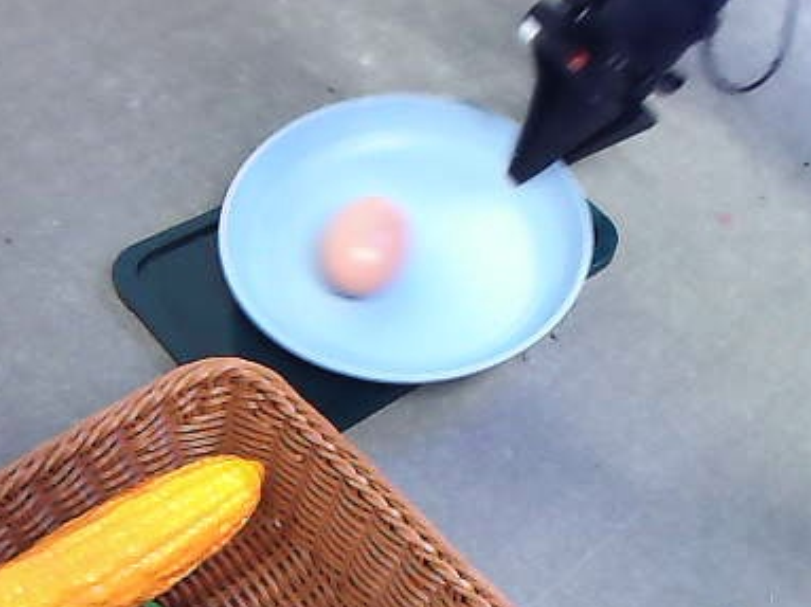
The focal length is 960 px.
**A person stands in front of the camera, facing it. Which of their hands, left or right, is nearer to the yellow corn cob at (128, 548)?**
Right.

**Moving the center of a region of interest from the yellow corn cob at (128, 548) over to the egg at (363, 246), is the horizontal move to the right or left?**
Right.

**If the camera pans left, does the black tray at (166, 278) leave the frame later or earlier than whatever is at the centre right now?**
Later.

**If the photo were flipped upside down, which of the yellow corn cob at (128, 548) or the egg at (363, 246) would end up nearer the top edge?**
The yellow corn cob.

